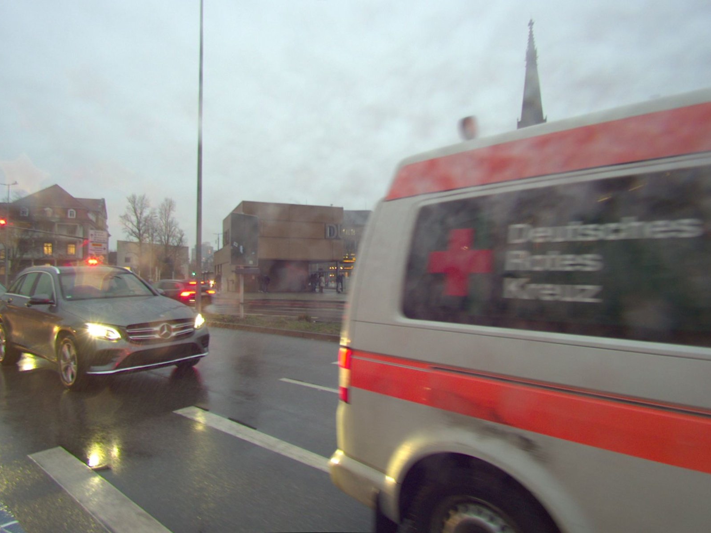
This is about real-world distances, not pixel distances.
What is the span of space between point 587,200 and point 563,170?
14 cm

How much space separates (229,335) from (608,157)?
996 cm

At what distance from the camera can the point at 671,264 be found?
1542 mm

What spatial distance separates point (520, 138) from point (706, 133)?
1.95 feet

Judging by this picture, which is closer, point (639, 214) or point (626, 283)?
point (639, 214)

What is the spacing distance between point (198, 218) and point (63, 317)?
9904mm

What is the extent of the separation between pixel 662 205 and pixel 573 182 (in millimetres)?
370

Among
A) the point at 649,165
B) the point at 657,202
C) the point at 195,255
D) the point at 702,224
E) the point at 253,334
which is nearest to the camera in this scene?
the point at 657,202

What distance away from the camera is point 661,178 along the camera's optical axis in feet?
5.12

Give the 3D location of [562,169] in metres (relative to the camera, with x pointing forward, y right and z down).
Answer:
(1.71, 0.77, -0.35)

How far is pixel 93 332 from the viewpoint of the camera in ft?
17.6

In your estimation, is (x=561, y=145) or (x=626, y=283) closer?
(x=626, y=283)

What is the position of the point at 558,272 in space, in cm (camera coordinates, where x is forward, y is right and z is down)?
(150, 66, 2)

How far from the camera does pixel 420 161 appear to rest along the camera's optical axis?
2.24 meters

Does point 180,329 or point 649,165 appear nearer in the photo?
point 649,165

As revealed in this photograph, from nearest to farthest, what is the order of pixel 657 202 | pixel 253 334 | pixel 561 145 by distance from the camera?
1. pixel 657 202
2. pixel 561 145
3. pixel 253 334

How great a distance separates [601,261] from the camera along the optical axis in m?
1.56

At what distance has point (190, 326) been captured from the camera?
608cm

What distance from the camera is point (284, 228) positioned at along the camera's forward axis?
123 feet

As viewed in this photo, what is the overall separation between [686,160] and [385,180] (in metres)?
1.23

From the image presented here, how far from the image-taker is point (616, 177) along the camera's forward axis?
1.60m

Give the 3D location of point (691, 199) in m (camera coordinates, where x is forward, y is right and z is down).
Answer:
(1.50, 1.07, -0.21)

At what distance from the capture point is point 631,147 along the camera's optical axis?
161cm
